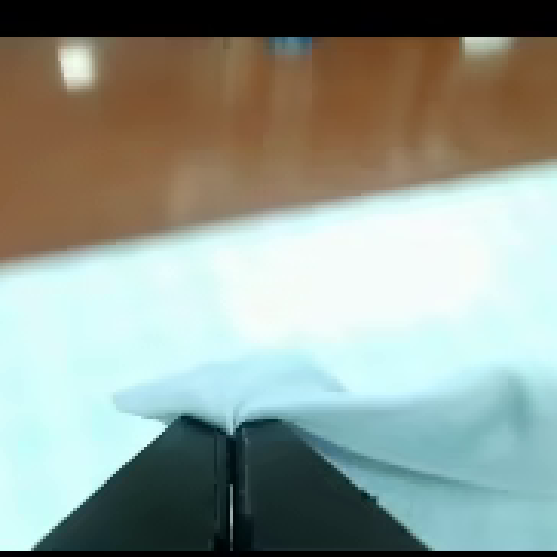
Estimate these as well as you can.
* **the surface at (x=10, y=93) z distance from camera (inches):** 40.6
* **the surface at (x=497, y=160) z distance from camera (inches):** 41.9
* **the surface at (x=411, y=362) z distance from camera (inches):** 31.8
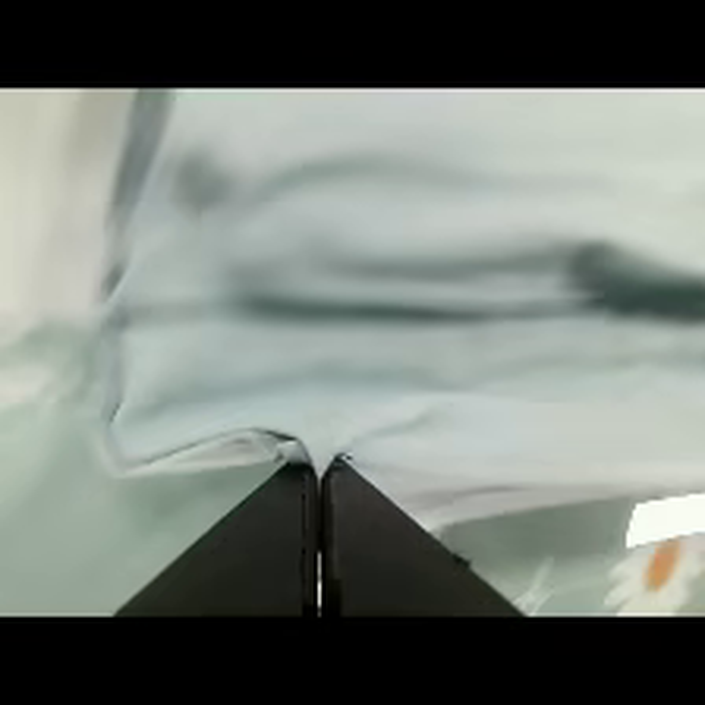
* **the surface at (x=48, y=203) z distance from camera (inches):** 8.8
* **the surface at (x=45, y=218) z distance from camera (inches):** 8.8
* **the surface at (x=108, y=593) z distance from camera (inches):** 10.9
